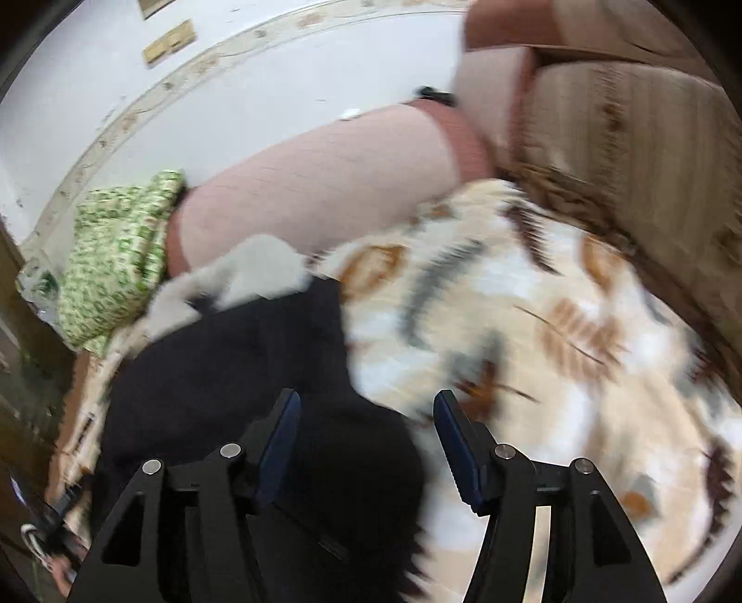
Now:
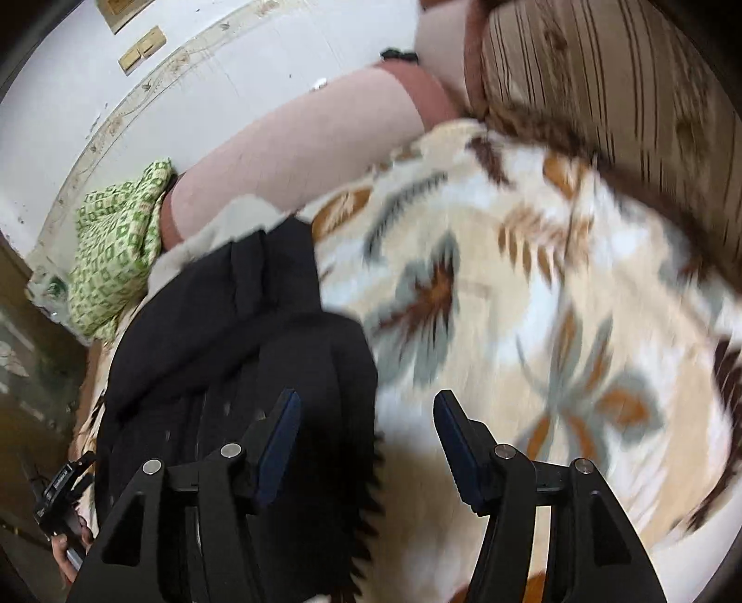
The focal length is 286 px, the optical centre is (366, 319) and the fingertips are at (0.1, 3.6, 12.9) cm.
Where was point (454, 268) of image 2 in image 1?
[495, 364]
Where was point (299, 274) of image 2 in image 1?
[331, 347]
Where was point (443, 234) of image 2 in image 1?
[483, 322]
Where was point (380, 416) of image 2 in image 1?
[424, 512]
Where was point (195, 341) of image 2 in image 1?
[214, 408]
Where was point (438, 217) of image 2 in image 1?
[478, 300]
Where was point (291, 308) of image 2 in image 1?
[324, 390]
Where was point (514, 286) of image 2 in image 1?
[551, 388]
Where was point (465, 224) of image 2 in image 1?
[506, 313]
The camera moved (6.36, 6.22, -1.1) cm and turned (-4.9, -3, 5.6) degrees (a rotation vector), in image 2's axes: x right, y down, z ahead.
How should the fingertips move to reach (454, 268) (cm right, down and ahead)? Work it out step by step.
Same point in image 1: (495, 364)
Lens distortion: too large to triangulate
Depth by eye: about 27.2 cm
Right of the camera: about 8.7 cm
Down from the camera: about -5.0 cm
From the fingertips = (right, down, depth) - fingertips = (8.7, -5.0, 27.2) - (0.1, 3.6, 12.9) = (8.6, -8.6, 14.3) cm
If I closed now, would that point be between the fingertips? no
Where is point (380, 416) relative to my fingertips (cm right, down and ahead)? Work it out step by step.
Same point in image 1: (424, 512)
Lens distortion: too large to triangulate
Depth by eye: about 22.8 cm
Right of the camera: about 1.1 cm
Down from the camera: about 8.1 cm
From the fingertips = (right, down, depth) - fingertips = (1.1, 8.1, 22.8) - (0.1, 3.6, 12.9) = (1.0, 4.5, 9.9) cm
If I closed now, would that point be between the fingertips? no
